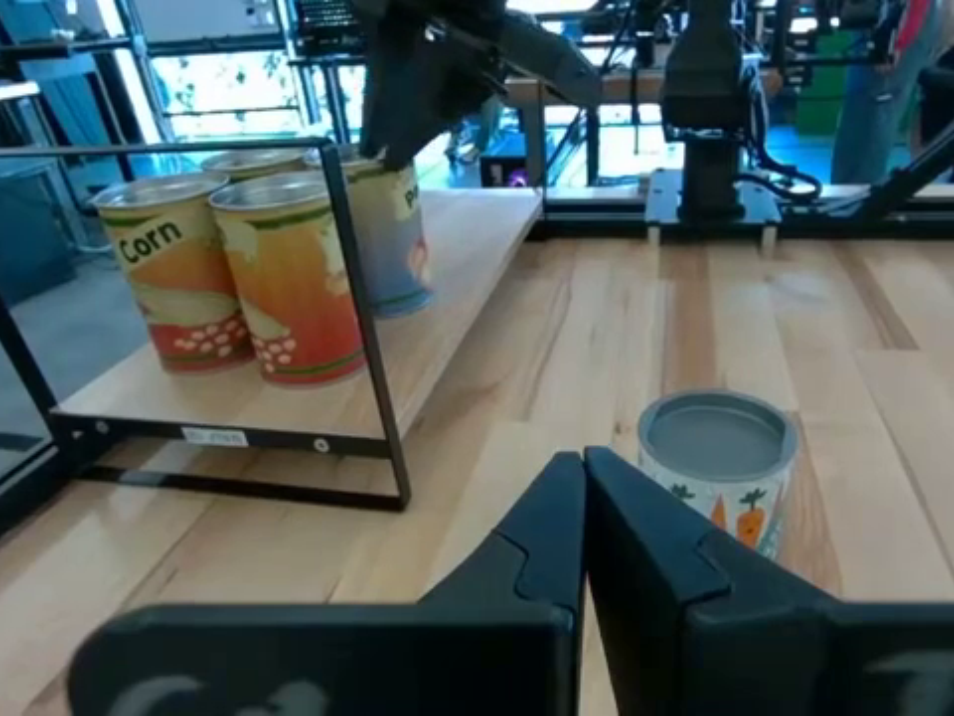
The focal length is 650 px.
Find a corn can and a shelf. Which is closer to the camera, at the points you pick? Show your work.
Corn can: pixel (169, 269), depth ≈ 33.5 cm
Shelf: pixel (454, 299), depth ≈ 43.8 cm
Depths: 33.5 < 43.8
Closer to the camera: corn can
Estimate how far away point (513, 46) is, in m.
0.321
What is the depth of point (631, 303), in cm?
51.6
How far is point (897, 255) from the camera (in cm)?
55.9
